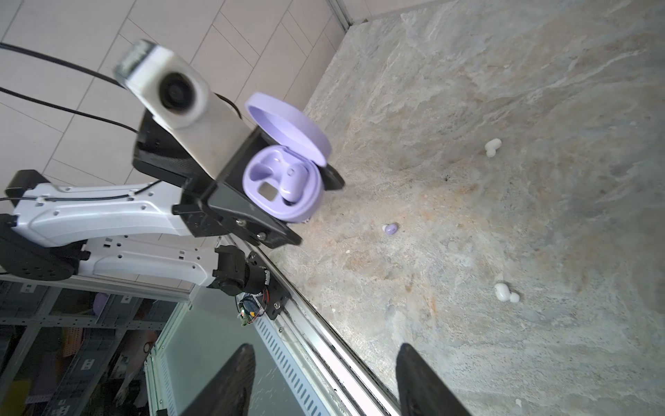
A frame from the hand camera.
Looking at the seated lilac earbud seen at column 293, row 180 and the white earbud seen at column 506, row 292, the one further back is the white earbud.
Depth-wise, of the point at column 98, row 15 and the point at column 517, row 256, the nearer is the point at column 517, row 256.
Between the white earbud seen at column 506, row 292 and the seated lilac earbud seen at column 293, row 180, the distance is 31.8 centimetres.
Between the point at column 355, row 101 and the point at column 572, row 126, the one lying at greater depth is the point at column 355, row 101.
